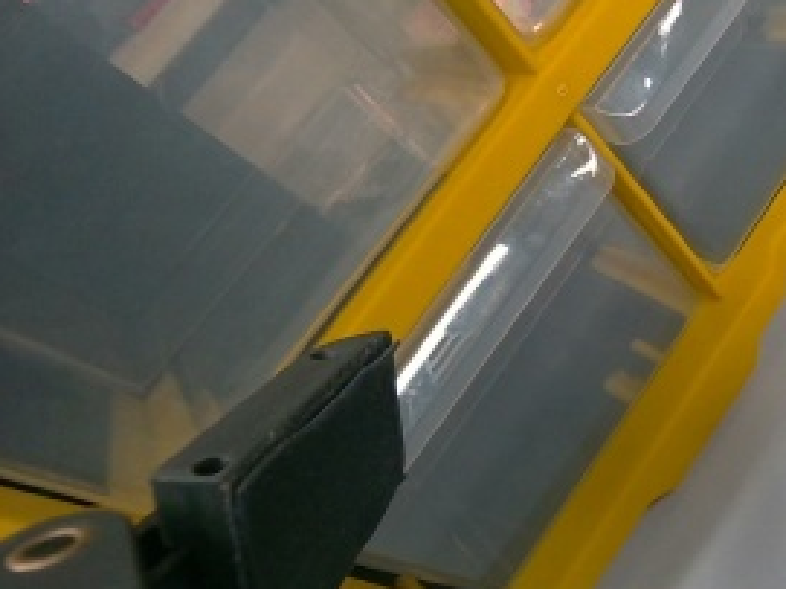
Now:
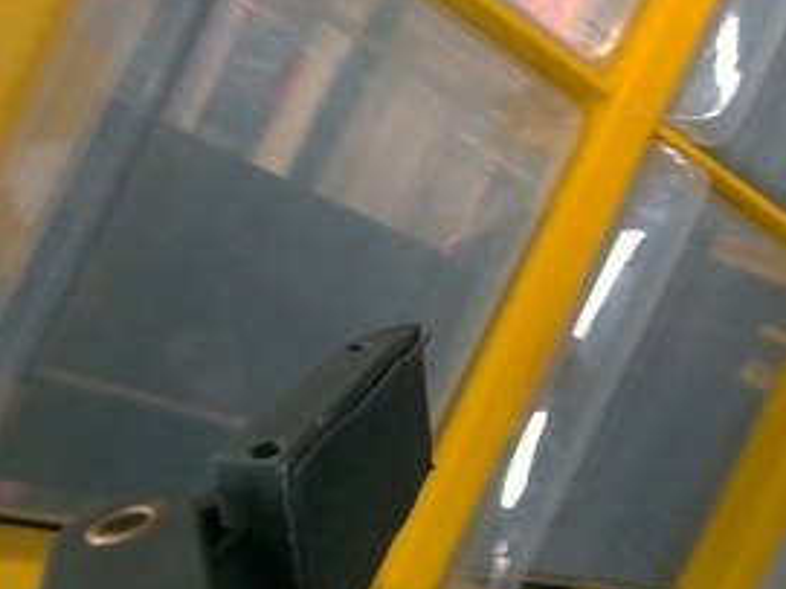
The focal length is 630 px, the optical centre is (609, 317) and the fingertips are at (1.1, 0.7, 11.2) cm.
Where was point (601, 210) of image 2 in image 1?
[502, 186]
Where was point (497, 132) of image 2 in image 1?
[405, 88]
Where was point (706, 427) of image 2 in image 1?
[563, 430]
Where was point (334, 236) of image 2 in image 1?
[194, 162]
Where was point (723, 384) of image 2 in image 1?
[586, 391]
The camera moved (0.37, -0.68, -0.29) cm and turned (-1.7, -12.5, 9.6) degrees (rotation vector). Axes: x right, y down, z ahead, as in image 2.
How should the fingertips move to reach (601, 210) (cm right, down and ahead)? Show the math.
Match in image 1: (502, 186)
Lens distortion: small
Without the rotation = (502, 186) rotated by (1.7, 12.5, -9.6) degrees = (618, 177)
Shift in y = 177 − 210 = -33 px
Pixels from centre = 177 − 317 = -140 px
Depth = (focal length × move down − pixels from centre × move ahead) ÷ shift = (630 × (-0.68) − (-140) × (-0.29)) ÷ (-33) = (-428.4 − 40.6) ÷ (-33) = -469 ÷ (-33) = 14.2 cm
Right of the camera = (x − centre x) × depth ÷ focal length = (601 − 609) × 14.2 ÷ 630 = -0.2 cm
Down from the camera = (y − centre y) × depth ÷ focal length = (210 − 317) × 14.2 ÷ 630 = -2.4 cm
Offset = (right, down, depth) − fingertips = (-0.2, -2.4, 14.2) − (1.1, 0.7, 11.2) = (-1.3, -3.1, 3.0) cm
Would closing now pinch that exact spot? no
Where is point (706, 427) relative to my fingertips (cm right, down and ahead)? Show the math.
Match in image 1: (563, 430)
Lens distortion: small
Without the rotation = (563, 430) rotated by (1.7, 12.5, -9.6) degrees = (719, 406)
Shift in y = 406 − 427 = -21 px
Pixels from centre = 406 − 317 = 89 px
Depth = (focal length × move down − pixels from centre × move ahead) ÷ shift = (630 × (-0.68) − 89 × (-0.29)) ÷ (-21) = (-428.4 − (-25.81)) ÷ (-21) = -402.59 ÷ (-21) = 19.2 cm
Right of the camera = (x − centre x) × depth ÷ focal length = (706 − 609) × 19.2 ÷ 630 = 3.0 cm
Down from the camera = (y − centre y) × depth ÷ focal length = (427 − 317) × 19.2 ÷ 630 = 3.4 cm
Offset = (right, down, depth) − fingertips = (3.0, 3.4, 19.2) − (1.1, 0.7, 11.2) = (1.9, 2.7, 8.0) cm
Would closing now pinch that exact spot? no
